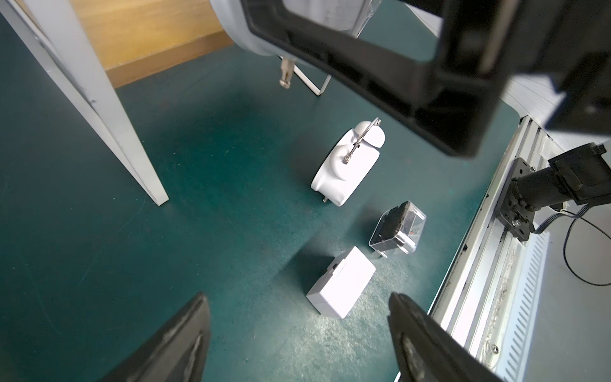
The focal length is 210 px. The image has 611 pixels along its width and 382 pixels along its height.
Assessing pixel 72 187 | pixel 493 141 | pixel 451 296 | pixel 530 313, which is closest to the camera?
pixel 72 187

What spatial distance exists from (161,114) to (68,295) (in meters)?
0.195

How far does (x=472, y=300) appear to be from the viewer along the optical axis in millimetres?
313

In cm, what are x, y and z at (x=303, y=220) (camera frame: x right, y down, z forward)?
(0.0, 4.2, 27.8)

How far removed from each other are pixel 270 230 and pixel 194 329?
180 mm

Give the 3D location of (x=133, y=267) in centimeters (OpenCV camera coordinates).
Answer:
(-16.3, 7.4, 20.5)

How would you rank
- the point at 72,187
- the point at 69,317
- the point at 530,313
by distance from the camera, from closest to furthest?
the point at 69,317 < the point at 72,187 < the point at 530,313

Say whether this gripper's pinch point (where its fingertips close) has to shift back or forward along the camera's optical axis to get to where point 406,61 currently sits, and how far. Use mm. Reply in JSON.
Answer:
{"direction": "back", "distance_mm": 43}

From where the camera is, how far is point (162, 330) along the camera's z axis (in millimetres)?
71

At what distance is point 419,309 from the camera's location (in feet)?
0.271

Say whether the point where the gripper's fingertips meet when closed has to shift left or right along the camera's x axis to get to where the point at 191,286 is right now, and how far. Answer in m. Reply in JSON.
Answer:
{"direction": "left", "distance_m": 0.112}

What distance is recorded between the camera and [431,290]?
0.301 metres

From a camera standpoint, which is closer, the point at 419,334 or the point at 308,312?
the point at 419,334

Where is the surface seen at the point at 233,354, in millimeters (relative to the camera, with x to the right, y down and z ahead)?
(-67, 152, 205)

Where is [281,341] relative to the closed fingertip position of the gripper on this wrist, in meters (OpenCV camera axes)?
(-0.023, 0.101, 0.126)

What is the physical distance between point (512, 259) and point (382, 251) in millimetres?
274

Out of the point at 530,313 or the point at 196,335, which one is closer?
the point at 196,335

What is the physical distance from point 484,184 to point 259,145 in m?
0.444

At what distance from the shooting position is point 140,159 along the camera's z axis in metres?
0.158

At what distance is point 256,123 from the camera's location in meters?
0.309

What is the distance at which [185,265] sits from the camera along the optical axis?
21.9cm

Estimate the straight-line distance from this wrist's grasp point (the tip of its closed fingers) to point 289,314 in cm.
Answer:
16.0

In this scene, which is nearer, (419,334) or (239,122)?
(419,334)

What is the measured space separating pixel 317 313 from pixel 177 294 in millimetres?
147

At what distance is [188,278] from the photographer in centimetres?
21.6

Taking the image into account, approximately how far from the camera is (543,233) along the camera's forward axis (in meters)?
0.420

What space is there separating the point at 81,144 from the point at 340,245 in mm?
315
